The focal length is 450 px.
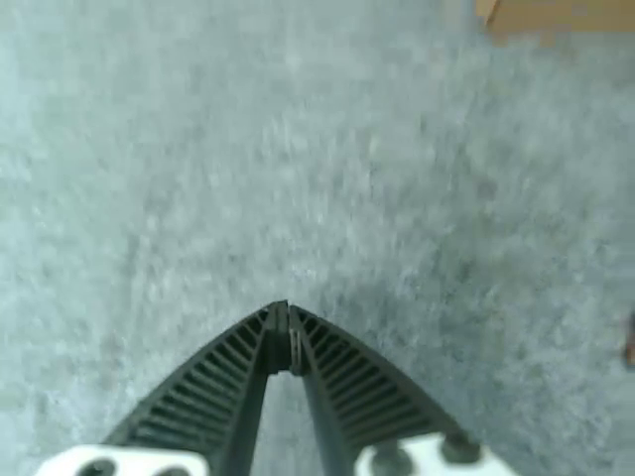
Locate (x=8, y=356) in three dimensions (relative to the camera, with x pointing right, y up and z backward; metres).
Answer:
(-0.117, -0.045, -0.170)

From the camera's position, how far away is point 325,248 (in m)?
0.183

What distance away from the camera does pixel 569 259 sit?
18.1 centimetres

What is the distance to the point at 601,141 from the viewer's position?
19.9 cm

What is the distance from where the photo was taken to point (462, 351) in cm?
16.9

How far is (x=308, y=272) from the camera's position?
180 millimetres

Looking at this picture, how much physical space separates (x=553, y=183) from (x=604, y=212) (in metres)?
0.023

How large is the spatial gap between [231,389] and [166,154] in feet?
0.442

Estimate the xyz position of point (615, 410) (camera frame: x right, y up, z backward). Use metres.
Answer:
(0.108, -0.062, -0.161)

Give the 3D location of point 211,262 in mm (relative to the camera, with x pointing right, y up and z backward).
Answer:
(-42, -10, -182)

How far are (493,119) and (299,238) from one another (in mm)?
104

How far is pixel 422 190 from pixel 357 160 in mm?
31

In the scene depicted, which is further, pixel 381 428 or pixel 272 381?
pixel 272 381

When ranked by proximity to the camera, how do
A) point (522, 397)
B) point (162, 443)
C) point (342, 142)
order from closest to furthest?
1. point (162, 443)
2. point (522, 397)
3. point (342, 142)

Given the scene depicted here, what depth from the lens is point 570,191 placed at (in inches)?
7.50

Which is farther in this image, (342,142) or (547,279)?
(342,142)

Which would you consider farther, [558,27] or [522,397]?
[558,27]

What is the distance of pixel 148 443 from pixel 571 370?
0.503ft

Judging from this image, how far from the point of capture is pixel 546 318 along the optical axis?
0.173 meters

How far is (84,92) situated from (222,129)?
0.226ft

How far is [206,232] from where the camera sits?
18.6 cm

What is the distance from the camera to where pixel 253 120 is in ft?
0.669

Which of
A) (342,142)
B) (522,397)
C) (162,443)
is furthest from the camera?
(342,142)
